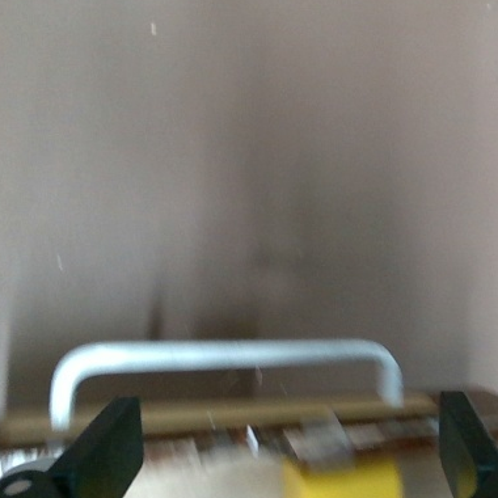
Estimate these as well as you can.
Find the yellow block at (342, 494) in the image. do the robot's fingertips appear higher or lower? In the image, the robot's fingertips appear higher than the yellow block at (342, 494).
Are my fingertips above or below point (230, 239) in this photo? In the photo, the fingertips are below point (230, 239).
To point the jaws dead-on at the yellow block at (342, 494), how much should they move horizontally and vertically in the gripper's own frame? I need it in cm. It's 1.9 cm right and 7.6 cm down in the gripper's frame.
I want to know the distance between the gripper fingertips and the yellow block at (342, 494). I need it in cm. I estimate 10.5 cm.
